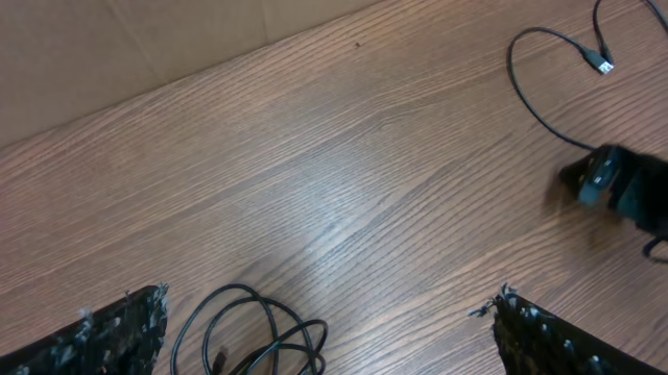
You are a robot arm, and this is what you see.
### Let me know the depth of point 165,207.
39.7 centimeters

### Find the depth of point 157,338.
9.2 centimeters

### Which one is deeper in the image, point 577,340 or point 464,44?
Point 464,44

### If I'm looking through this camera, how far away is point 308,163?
42.3 centimeters

